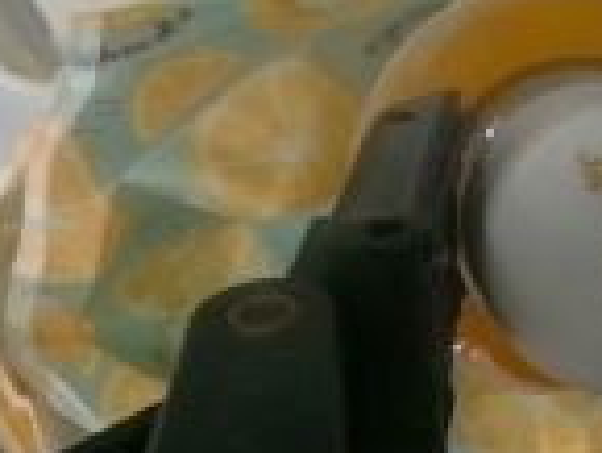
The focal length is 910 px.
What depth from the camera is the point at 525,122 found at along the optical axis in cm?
8.8

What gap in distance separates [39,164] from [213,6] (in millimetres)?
61

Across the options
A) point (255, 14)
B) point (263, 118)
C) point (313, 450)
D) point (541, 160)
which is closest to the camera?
point (313, 450)

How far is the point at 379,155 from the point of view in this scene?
93 millimetres

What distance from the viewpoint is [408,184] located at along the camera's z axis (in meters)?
0.085

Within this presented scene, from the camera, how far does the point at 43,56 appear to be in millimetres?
304

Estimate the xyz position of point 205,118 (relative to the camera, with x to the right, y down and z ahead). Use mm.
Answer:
(-22, -27, 233)

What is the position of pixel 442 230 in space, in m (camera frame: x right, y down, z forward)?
(0.013, 0.000, 0.086)

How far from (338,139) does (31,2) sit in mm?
129

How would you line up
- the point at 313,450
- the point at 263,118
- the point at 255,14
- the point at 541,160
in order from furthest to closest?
the point at 255,14, the point at 263,118, the point at 541,160, the point at 313,450

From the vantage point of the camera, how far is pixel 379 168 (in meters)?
0.090

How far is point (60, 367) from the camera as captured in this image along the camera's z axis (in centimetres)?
29.6

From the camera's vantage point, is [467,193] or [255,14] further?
[255,14]

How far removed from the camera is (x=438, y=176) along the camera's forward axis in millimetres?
89

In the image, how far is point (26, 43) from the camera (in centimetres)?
30.4

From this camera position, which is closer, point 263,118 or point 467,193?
point 467,193

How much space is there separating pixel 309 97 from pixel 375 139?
0.457 ft

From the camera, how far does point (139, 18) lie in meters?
0.254

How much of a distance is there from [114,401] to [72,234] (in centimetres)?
5.5

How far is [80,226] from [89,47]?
0.047m

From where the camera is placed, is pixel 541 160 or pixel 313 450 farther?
pixel 541 160

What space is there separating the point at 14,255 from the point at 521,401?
0.149m

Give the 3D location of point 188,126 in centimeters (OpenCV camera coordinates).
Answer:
(-2.6, -2.5, 23.3)
